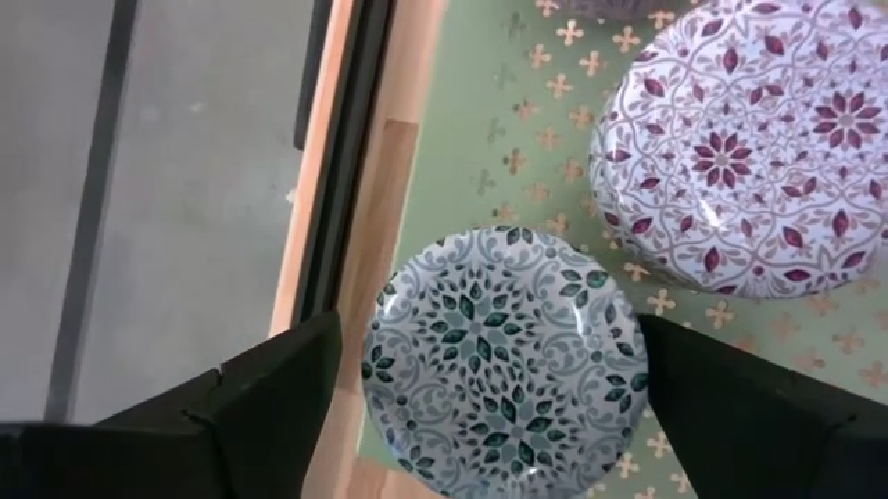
wrist camera vertical offset from the gripper axis to the lilac-patterned round holder near (748, 144)
Answer in inches. Use signs: + is up.

1.8

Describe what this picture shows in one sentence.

A black gripper is positioned around a round object with a green floral pattern, next to a similar one with a dark red pattern, on a green surface dotted with small gold shapes.

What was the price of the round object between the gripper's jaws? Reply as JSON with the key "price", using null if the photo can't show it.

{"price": null}

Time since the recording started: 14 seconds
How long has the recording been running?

The recording has been running for 14 seconds.

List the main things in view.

Two patterned round objects, black gripper jaws, green patterned surface, wooden edge, grey floor

Tell me the sideways distance I'd have to cover to line up with the lilac-patterned round holder near (748, 144). Answer in inches. Positive means right.

2.0

